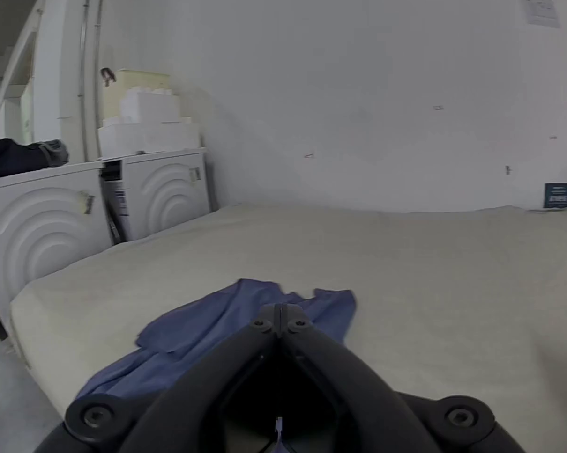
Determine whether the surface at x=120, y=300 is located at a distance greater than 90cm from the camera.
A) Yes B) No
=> B
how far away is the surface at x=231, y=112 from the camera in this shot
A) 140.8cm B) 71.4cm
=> A
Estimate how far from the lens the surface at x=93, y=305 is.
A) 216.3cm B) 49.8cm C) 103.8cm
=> B
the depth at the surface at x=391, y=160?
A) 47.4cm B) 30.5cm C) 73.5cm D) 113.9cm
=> D
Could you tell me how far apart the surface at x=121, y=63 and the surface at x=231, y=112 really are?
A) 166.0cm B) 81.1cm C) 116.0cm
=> C
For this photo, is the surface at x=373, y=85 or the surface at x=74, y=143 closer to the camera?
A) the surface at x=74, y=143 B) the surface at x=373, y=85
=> B
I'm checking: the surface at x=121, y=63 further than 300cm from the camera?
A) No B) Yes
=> A
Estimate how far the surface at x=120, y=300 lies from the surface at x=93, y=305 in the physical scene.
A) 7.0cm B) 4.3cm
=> A
